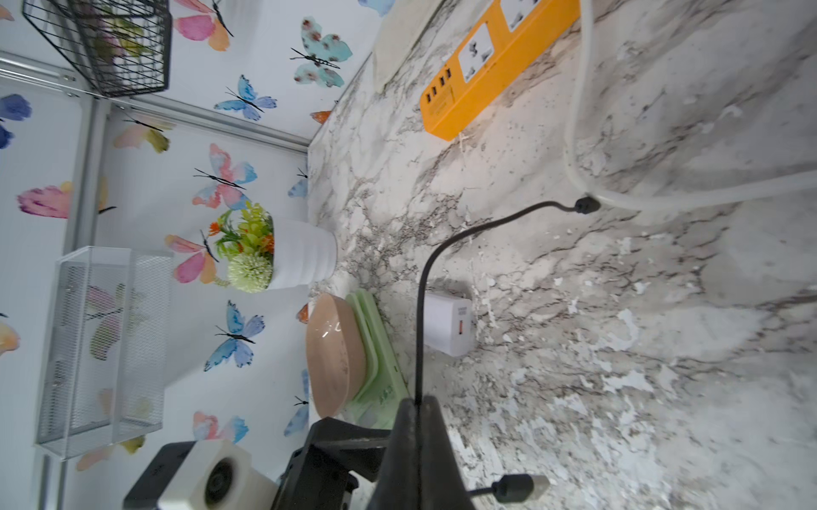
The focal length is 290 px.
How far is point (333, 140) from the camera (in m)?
0.601
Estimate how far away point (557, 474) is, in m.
0.210
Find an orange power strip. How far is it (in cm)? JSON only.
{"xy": [517, 29], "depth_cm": 21.9}
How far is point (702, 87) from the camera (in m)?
0.159
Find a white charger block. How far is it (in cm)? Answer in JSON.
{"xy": [447, 315], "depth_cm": 26.8}
